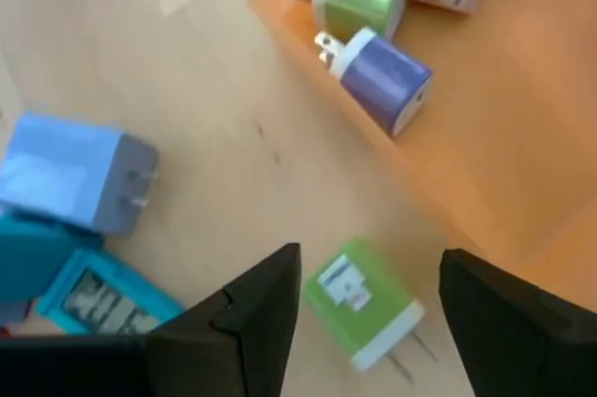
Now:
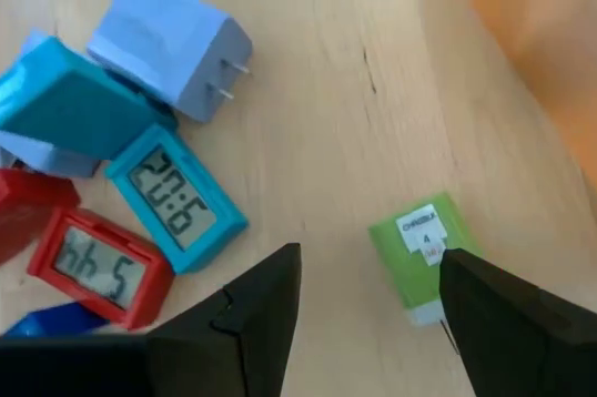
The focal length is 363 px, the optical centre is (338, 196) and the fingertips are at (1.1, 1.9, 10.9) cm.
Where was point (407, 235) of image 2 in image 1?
[330, 289]
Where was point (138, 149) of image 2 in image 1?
[66, 277]
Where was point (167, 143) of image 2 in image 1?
[94, 263]
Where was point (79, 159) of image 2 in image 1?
[7, 305]
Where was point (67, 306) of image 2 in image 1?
out of view
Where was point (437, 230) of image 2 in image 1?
[355, 276]
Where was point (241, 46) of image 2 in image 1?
[145, 156]
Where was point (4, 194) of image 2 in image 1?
out of view
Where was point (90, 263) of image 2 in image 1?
out of view
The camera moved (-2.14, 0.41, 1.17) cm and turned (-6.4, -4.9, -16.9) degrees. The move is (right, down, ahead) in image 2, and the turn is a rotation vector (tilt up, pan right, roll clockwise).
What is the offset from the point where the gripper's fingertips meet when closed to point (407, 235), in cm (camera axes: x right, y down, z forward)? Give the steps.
Match in image 1: (330, 289)
Lens distortion: small
Without the rotation = (330, 289) rotated by (6.4, 4.9, 16.9) degrees = (340, 246)
Parallax in x = 340 - 407 = -67 px
Pixels from centre = 340 - 338 = 2 px
Depth = (focal length * move right - pixels from centre * move ahead) / parallax = (363 * (-2.14) - 2 * 1.17) / (-67) = (-776.82 - 2.34) / (-67) = -779.16 / (-67) = 11.6 cm
Right of the camera = (x - centre x) * depth / focal length = (407 - 338) * 11.6 / 363 = 2.2 cm
Down from the camera = (y - centre y) * depth / focal length = (235 - 196) * 11.6 / 363 = 1.2 cm
Offset = (right, down, depth) - fingertips = (2.2, 1.2, 11.6) - (1.1, 1.9, 10.9) = (1.1, -0.7, 0.7) cm
Would closing now pinch that exact spot? maybe
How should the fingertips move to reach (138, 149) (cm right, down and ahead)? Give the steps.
Match in image 1: (66, 277)
Lens distortion: small
Without the rotation = (66, 277) rotated by (6.4, 4.9, 16.9) degrees = (108, 160)
Parallax in x = 108 - 138 = -30 px
Pixels from centre = 108 - 338 = -230 px
Depth = (focal length * move right - pixels from centre * move ahead) / parallax = (363 * (-2.14) - (-230) * 1.17) / (-30) = (-776.82 - (-269.1)) / (-30) = -507.72 / (-30) = 16.9 cm
Right of the camera = (x - centre x) * depth / focal length = (138 - 338) * 16.9 / 363 = -9.3 cm
Down from the camera = (y - centre y) * depth / focal length = (149 - 196) * 16.9 / 363 = -2.2 cm
Offset = (right, down, depth) - fingertips = (-9.3, -2.2, 16.9) - (1.1, 1.9, 10.9) = (-10.4, -4.1, 6.0) cm
Would closing now pinch that exact spot? no
